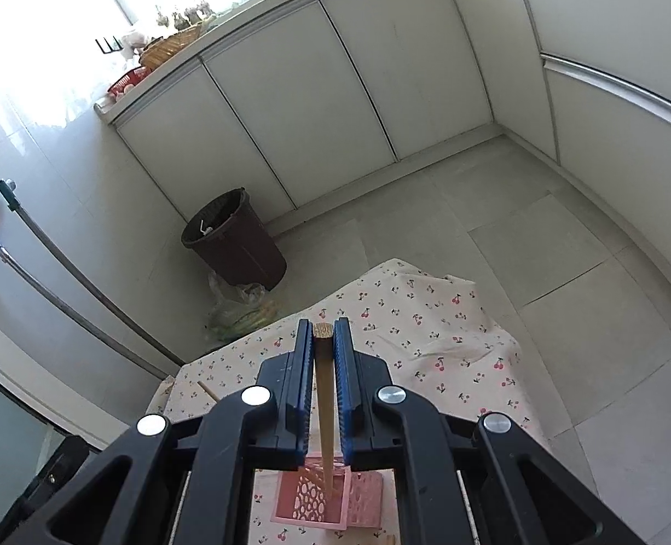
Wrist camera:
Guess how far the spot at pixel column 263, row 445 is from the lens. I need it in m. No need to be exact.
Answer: I'd estimate 0.07 meters.
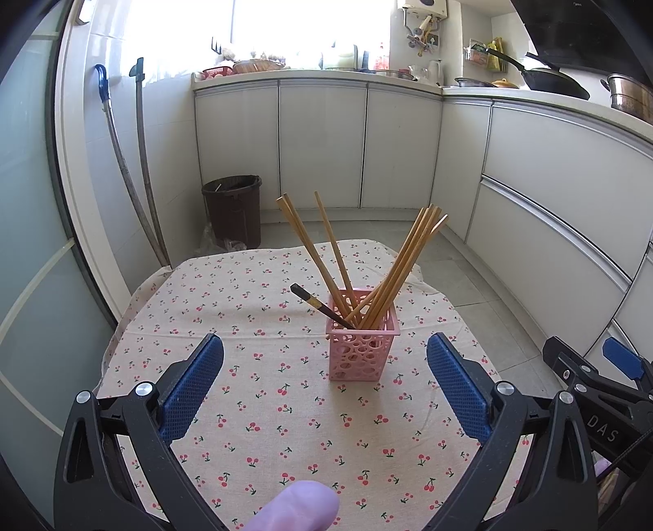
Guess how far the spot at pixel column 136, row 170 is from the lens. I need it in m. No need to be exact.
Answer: I'd estimate 0.55 meters.
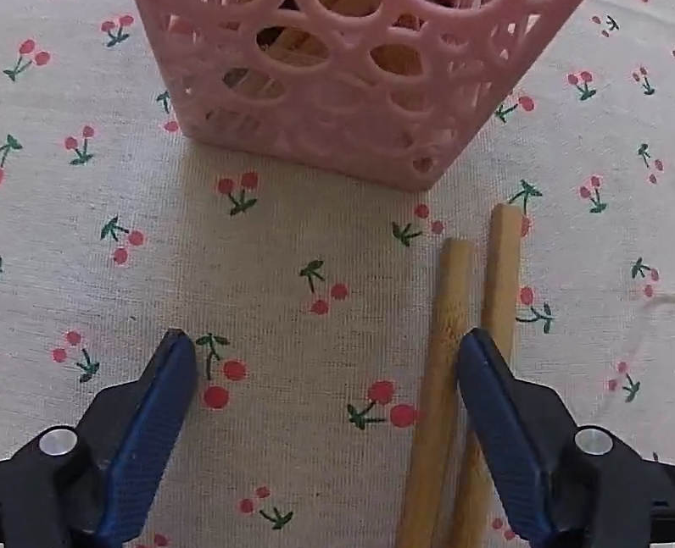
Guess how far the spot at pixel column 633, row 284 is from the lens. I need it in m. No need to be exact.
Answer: I'd estimate 0.14 meters.
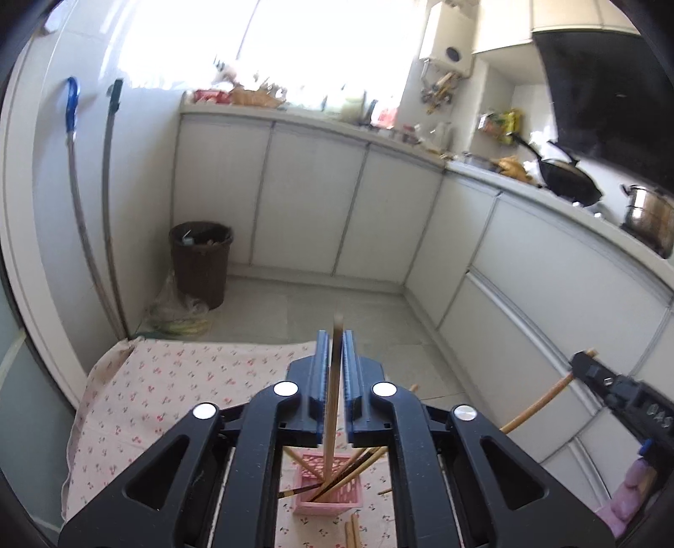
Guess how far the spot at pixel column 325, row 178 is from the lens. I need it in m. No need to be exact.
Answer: I'd estimate 1.04 meters.
